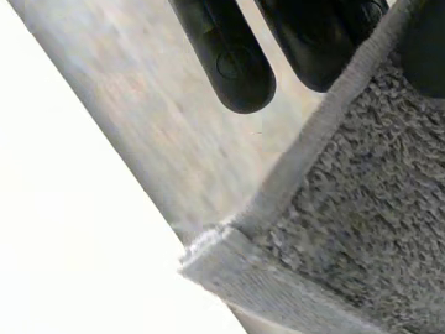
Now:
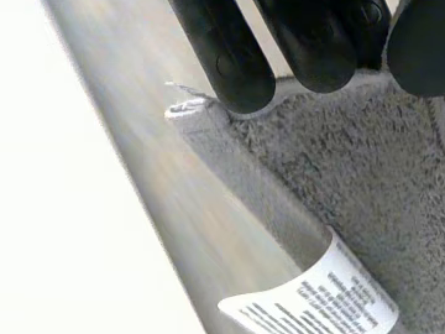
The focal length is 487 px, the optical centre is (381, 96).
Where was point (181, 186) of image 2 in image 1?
[130, 109]
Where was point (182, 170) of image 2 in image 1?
[129, 96]
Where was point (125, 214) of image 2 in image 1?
[83, 136]
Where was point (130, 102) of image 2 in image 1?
[73, 40]
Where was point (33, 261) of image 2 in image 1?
[7, 179]
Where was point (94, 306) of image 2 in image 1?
[67, 210]
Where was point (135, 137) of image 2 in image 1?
[82, 71]
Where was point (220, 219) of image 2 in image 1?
[168, 134]
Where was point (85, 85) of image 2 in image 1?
[27, 27]
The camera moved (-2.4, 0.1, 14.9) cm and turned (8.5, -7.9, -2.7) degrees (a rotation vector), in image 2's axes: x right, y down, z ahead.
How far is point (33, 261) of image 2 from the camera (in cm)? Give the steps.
In image 1: (7, 179)
Lens distortion: too large to triangulate
Depth ≈ 57.4 cm
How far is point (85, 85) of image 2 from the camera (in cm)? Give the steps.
In image 1: (27, 27)
Lens distortion: too large to triangulate
Depth ≈ 68.1 cm
